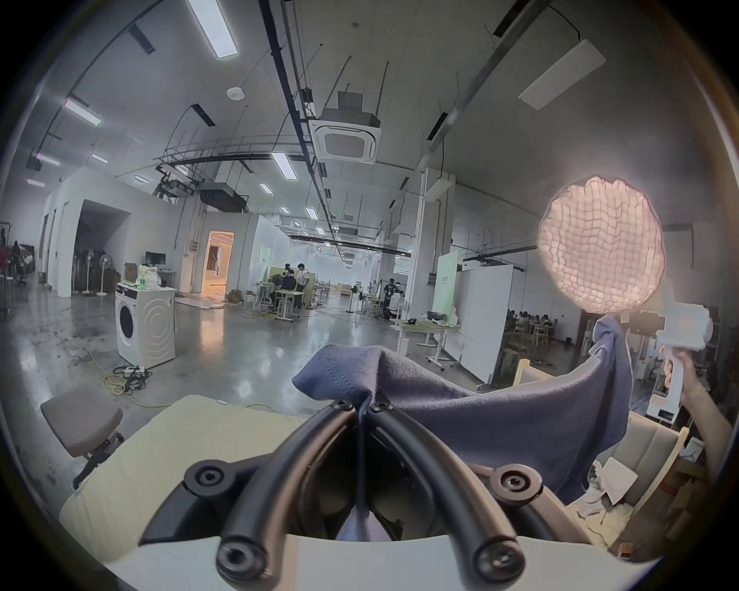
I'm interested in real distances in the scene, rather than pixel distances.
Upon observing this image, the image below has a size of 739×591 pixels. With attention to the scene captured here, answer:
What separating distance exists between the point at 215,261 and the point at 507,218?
10.444 m

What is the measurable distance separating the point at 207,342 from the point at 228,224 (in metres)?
5.008

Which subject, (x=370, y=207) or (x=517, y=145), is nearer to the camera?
(x=517, y=145)

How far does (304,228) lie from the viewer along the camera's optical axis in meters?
7.340

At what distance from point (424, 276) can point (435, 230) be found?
1447 millimetres

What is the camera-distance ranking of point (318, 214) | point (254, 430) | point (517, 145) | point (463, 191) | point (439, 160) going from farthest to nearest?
point (318, 214) → point (463, 191) → point (439, 160) → point (517, 145) → point (254, 430)

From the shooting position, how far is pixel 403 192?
6713 mm

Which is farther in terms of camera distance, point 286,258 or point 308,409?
point 286,258

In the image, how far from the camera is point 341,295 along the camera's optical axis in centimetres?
725.2

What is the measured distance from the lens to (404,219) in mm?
7082

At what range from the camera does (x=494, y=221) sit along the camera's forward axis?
267.88 inches

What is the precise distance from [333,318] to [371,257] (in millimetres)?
2470

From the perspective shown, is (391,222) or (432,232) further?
(391,222)

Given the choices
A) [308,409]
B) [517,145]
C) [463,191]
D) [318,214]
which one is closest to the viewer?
[308,409]

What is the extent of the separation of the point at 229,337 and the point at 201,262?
449.7cm

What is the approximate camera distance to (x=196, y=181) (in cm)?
465.3

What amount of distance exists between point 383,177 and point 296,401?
6.916 meters

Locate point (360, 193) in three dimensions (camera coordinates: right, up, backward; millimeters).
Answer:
(-357, 3730, -7375)

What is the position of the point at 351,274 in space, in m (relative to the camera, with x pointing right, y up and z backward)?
(-0.612, 0.734, -7.264)

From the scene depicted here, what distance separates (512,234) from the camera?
6.863 m

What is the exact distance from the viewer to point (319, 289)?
22.645ft

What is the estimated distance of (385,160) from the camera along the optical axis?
5.776 m

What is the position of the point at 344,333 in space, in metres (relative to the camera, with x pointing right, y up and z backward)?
(-0.586, -0.868, -5.008)
